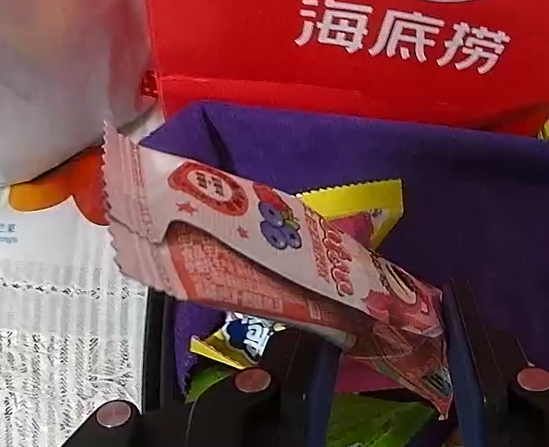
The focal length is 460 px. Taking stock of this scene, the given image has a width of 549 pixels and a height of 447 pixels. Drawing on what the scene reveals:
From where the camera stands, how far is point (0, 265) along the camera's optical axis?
0.214 meters

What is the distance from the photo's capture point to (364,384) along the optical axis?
0.471 feet

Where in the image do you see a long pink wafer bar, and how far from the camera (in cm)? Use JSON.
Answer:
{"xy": [249, 246], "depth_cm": 8.1}

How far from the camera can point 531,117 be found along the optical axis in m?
0.225

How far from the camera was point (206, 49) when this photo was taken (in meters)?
0.196

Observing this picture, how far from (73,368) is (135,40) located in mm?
171

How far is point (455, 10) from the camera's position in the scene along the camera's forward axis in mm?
166

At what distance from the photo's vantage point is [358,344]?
93 millimetres

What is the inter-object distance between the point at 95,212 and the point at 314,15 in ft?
0.484

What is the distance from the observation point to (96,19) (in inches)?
7.79

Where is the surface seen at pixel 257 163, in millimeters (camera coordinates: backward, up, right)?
(-238, 30, -9)

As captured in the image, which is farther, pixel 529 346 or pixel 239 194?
pixel 529 346

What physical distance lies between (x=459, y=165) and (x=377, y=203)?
0.077 meters

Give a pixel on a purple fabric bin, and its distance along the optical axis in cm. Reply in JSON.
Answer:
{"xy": [513, 171], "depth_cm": 24.1}

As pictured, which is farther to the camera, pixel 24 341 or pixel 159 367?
pixel 24 341

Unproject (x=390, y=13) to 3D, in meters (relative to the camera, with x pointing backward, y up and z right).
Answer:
(-0.173, 0.087, 0.045)

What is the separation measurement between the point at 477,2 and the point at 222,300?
16.2cm

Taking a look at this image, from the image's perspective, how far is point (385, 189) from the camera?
0.198 m
